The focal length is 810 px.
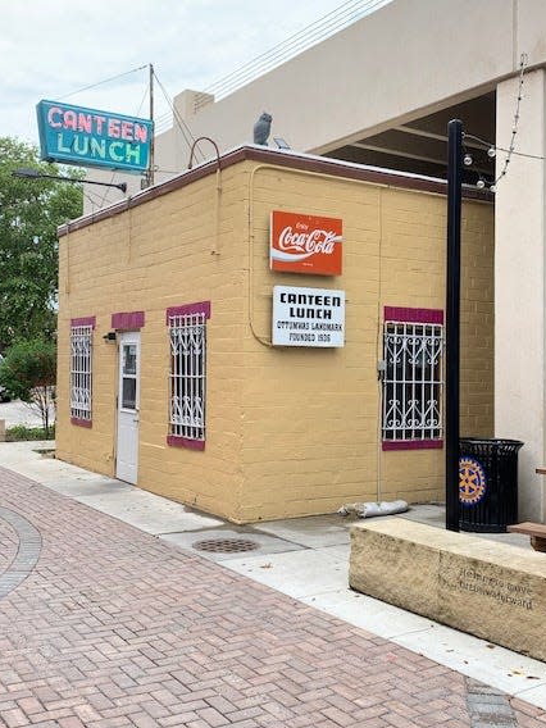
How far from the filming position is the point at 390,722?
13.3 feet

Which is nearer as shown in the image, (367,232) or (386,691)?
(386,691)

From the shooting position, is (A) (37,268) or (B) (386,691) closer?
(B) (386,691)

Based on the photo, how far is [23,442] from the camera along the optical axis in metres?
16.9

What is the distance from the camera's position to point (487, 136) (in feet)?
41.5

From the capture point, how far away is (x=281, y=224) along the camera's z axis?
8662 millimetres

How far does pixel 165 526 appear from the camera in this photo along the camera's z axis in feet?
28.1

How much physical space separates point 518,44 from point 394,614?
20.7 ft

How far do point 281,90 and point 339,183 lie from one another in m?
4.37

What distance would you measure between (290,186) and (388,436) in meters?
3.23

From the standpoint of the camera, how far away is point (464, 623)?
17.4 ft

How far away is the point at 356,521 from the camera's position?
349 inches

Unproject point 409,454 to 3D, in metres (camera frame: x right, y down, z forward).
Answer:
(1.68, 1.11, 9.96)

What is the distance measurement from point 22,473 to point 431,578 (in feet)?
27.8

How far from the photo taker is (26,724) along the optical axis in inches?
155

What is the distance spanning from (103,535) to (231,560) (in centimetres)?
171

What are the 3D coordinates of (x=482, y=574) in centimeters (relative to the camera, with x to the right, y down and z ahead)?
(133, 134, 517)

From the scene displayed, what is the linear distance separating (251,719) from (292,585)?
2.34 metres

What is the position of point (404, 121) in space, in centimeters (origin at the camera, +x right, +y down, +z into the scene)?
(172, -318, 1054)

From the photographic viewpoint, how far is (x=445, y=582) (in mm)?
5445

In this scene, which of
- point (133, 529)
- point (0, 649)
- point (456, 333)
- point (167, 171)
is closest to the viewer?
point (0, 649)

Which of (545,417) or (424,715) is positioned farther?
(545,417)

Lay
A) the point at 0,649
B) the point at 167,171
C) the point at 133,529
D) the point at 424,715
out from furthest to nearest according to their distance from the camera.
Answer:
1. the point at 167,171
2. the point at 133,529
3. the point at 0,649
4. the point at 424,715
